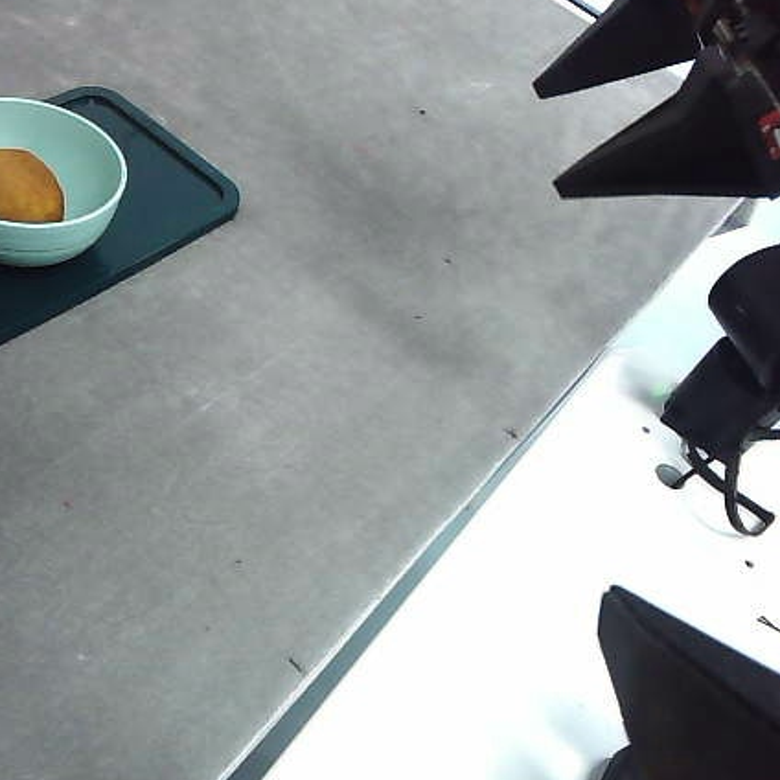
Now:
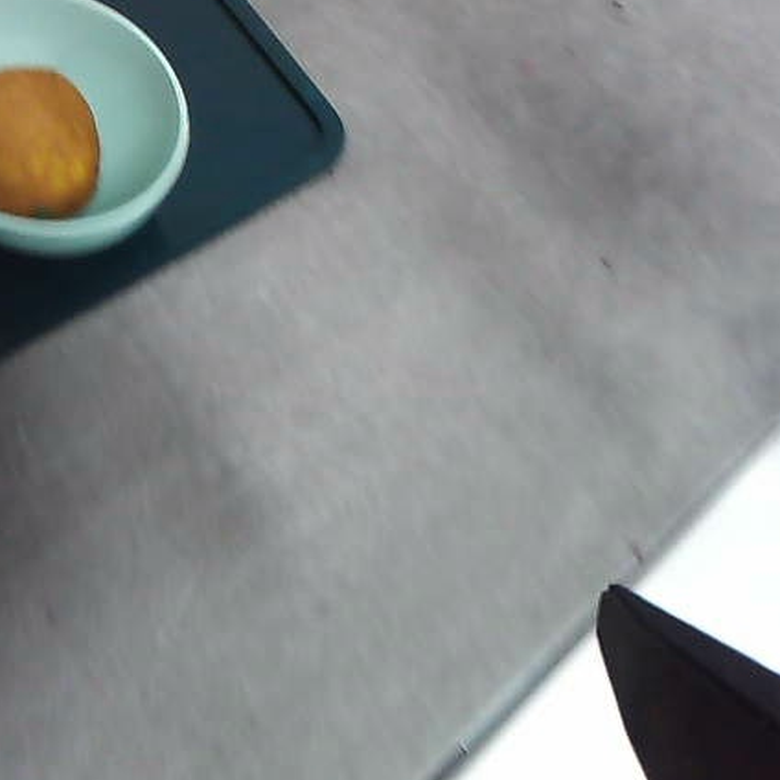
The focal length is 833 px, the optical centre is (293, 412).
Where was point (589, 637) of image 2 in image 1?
[490, 493]
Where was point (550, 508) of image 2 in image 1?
[441, 411]
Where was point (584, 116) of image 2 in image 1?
[412, 176]
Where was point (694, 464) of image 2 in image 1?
[544, 377]
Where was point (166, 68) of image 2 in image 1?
[105, 141]
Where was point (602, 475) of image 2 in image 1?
[475, 388]
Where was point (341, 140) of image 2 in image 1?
[238, 198]
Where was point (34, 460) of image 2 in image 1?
[38, 403]
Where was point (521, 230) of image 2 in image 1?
[381, 244]
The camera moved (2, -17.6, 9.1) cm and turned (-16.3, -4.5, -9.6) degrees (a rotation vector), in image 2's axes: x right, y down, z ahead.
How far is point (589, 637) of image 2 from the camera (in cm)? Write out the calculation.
Same point in image 1: (490, 493)
Lens distortion: small
Corrected for the turn = (490, 493) rotated by (16.3, 4.5, 9.6) degrees = (566, 293)
Shift in y = 293 - 637 = -344 px
Pixels from centre = 293 - 412 = -119 px
Depth = (focal length × move down - pixels from centre × move ahead) / shift = (833 × (-17.6) - (-119) × 9.1) / (-344) = (-14660.8 - (-1082.9)) / (-344) = -13577.9 / (-344) = 39.5 cm
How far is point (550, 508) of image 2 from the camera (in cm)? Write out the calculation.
Same point in image 1: (441, 411)
Lens distortion: small
Corrected for the turn = (441, 411) rotated by (16.3, 4.5, 9.6) degrees = (535, 199)
Shift in y = 199 - 508 = -309 px
Pixels from centre = 199 - 412 = -213 px
Depth = (focal length × move down - pixels from centre × move ahead) / shift = (833 × (-17.6) - (-213) × 9.1) / (-309) = (-14660.8 - (-1938.3)) / (-309) = -12722.5 / (-309) = 41.2 cm
